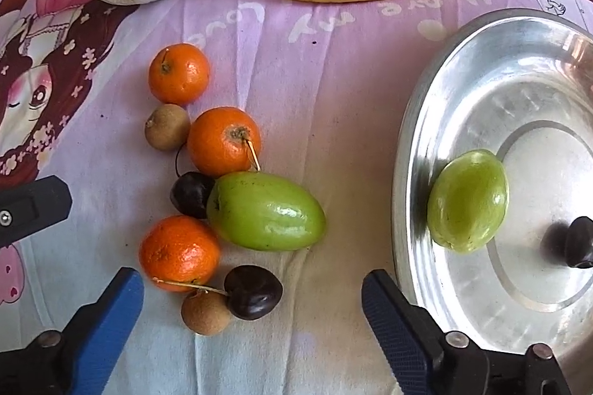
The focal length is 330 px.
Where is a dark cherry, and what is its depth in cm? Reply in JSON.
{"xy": [254, 288], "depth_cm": 15.1}
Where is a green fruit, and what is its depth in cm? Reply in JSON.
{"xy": [257, 210], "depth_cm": 14.2}
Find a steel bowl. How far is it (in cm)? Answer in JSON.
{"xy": [522, 87], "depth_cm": 14.6}
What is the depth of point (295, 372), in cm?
14.9
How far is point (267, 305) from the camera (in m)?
0.149
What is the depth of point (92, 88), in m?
0.218
